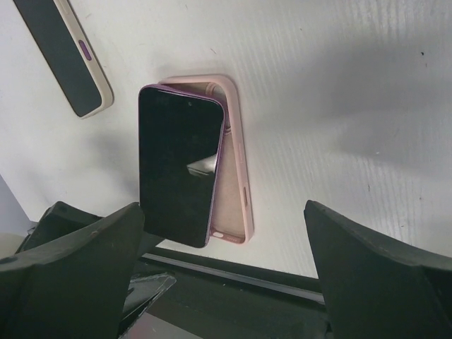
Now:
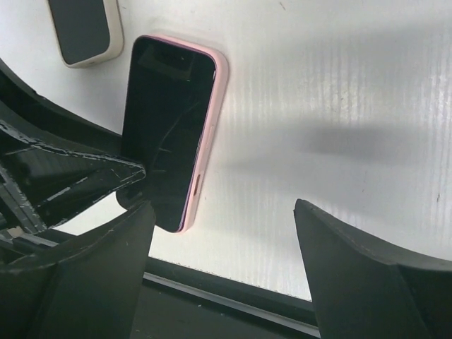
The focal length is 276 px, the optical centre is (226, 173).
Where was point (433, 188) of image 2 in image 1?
[362, 182]
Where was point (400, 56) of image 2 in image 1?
[308, 81]
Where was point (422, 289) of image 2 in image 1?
on the gripper
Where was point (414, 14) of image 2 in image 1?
[308, 47]
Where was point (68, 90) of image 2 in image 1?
[87, 133]
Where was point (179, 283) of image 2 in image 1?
[206, 269]
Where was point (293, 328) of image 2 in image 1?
[294, 296]
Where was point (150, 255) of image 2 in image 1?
[179, 250]
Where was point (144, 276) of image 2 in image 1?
[181, 266]
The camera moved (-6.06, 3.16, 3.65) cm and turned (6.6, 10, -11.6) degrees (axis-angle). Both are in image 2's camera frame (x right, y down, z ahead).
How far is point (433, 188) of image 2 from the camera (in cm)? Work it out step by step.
Match in image 1: (362, 182)
Lens distortion: small
Corrected for the turn = (362, 182) rotated by (-6.6, -10, 11.6) degrees = (301, 234)
Parallax in x = 301 - 433 = -132 px
Pixels from centre = 301 - 226 = 75 px
Depth = (focal length * move right - pixels from centre * move ahead) / parallax = (276 * (-6.06) - 75 * 3.65) / (-132) = (-1672.56 - 273.75) / (-132) = -1946.31 / (-132) = 14.7 cm
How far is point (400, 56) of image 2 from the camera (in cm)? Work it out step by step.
Match in image 1: (308, 81)
Lens distortion: small
Corrected for the turn = (308, 81) rotated by (-6.6, -10, 11.6) degrees = (269, 130)
Parallax in x = 269 - 400 = -131 px
Pixels from centre = 269 - 226 = 43 px
Depth = (focal length * move right - pixels from centre * move ahead) / parallax = (276 * (-6.06) - 43 * 3.65) / (-131) = (-1672.56 - 156.95) / (-131) = -1829.51 / (-131) = 14.0 cm
